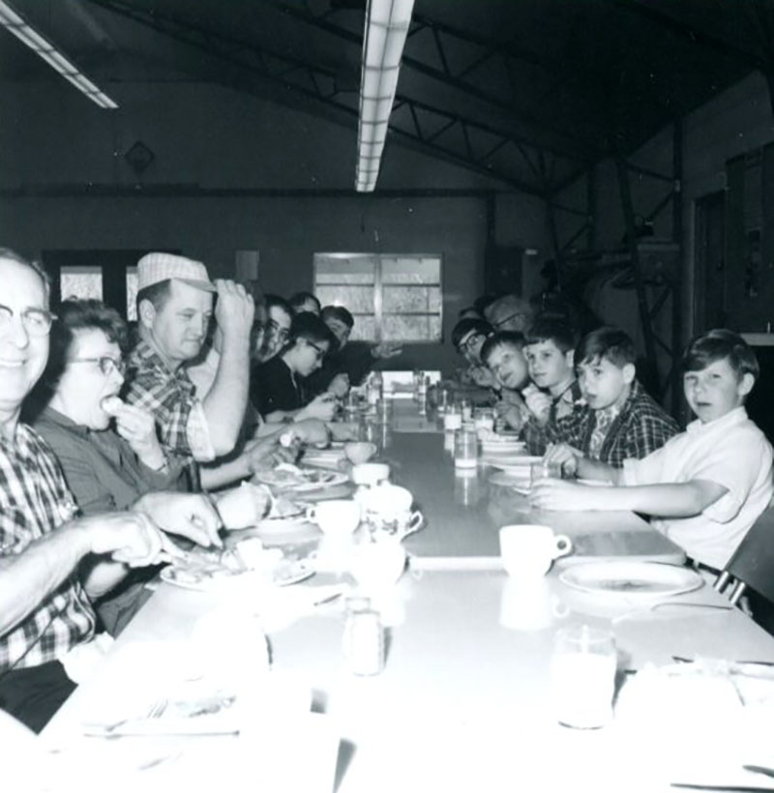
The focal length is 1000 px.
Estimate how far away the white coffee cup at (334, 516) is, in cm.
211.1
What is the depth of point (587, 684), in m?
1.155
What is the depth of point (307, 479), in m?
3.080
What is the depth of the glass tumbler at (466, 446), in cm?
343.9
